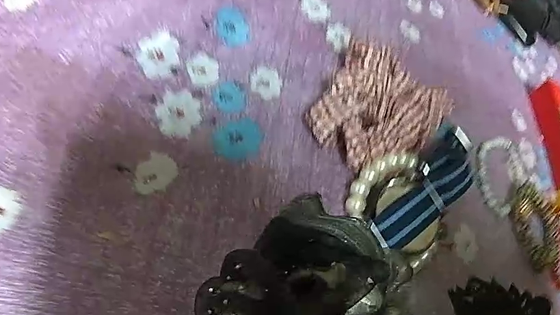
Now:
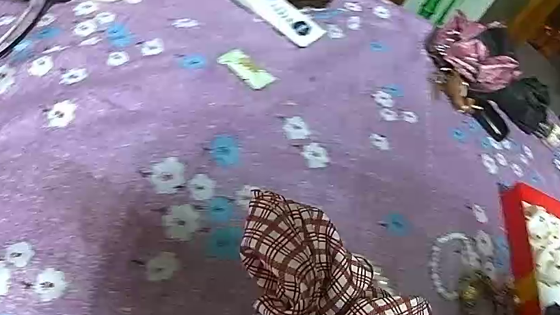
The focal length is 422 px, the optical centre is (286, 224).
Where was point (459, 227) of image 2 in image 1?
[502, 133]
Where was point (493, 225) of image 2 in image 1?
[533, 135]
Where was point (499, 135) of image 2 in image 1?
[525, 42]
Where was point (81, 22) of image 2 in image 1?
out of view
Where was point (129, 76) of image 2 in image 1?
out of view
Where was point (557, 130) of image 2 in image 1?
out of view
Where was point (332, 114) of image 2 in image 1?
out of view
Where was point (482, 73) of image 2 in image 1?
out of view
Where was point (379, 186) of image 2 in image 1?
[415, 79]
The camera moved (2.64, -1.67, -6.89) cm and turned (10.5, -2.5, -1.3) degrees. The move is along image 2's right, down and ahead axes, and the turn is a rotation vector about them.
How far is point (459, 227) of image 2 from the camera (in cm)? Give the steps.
Same point in image 1: (502, 133)
Lens distortion: too large to triangulate
Estimated depth ≈ 37.7 cm
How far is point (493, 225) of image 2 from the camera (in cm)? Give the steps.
Same point in image 1: (533, 135)
Lens distortion: too large to triangulate
Estimated depth ≈ 40.1 cm
